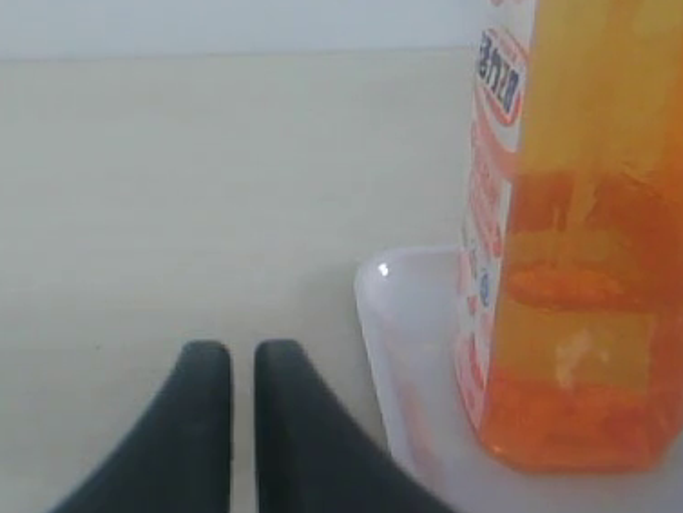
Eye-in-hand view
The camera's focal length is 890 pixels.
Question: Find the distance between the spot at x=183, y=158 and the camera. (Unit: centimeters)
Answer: About 50.2 centimeters from the camera.

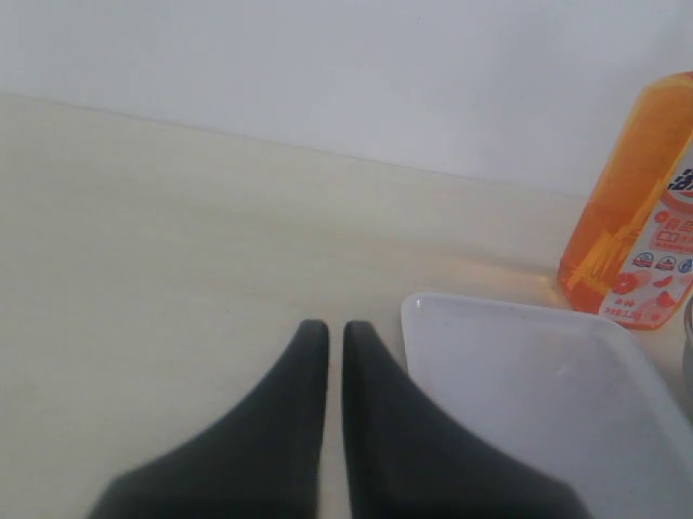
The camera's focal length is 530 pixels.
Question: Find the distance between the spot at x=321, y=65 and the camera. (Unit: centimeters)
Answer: About 62.6 centimeters from the camera.

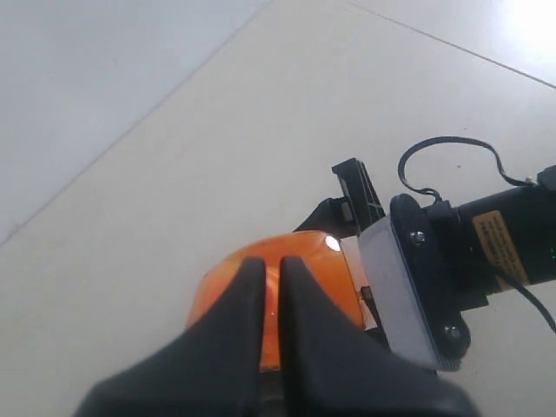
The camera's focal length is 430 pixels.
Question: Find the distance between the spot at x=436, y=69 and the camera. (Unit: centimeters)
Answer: About 59.7 centimeters from the camera.

